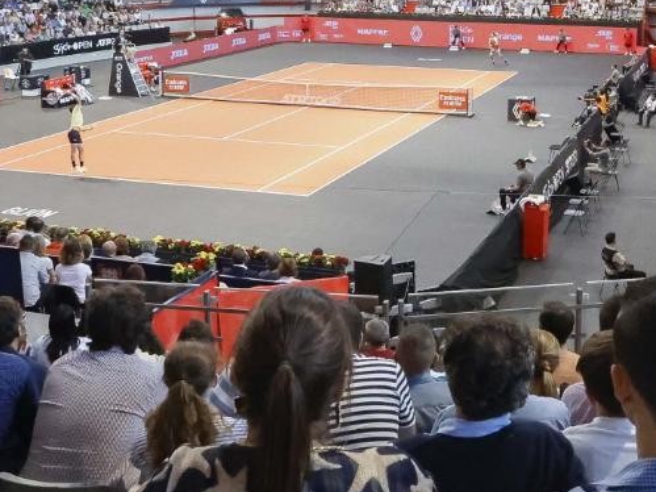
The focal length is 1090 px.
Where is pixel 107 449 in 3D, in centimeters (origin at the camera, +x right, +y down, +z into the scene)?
(-104, 96, 523)

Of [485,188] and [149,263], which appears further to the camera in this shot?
[485,188]

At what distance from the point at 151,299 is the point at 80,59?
3408 cm

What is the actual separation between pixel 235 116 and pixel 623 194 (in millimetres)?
14178

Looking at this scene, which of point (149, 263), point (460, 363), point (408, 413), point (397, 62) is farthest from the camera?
point (397, 62)

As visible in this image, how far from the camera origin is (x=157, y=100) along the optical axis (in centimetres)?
3705

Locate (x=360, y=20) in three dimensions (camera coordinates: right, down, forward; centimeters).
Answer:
(167, -1121, 5414)

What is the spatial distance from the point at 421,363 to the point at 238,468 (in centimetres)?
401

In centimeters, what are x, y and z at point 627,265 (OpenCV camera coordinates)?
(436, 28, 1563)

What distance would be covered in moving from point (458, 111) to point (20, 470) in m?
29.3

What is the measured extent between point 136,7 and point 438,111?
83.3 feet

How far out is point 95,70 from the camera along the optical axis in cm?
4388

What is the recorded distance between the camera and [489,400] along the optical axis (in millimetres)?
3949

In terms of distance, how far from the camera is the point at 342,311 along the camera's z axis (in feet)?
9.71

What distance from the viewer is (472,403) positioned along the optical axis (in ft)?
13.0

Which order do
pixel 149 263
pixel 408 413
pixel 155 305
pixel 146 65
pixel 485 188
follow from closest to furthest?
pixel 408 413 → pixel 155 305 → pixel 149 263 → pixel 485 188 → pixel 146 65

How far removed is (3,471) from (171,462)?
120 inches

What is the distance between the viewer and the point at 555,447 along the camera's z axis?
3.85 meters

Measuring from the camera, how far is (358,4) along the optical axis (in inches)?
2296

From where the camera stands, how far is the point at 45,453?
17.2 feet

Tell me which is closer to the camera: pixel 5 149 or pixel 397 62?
pixel 5 149

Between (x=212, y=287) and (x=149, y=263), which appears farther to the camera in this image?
(x=149, y=263)

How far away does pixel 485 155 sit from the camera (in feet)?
89.8
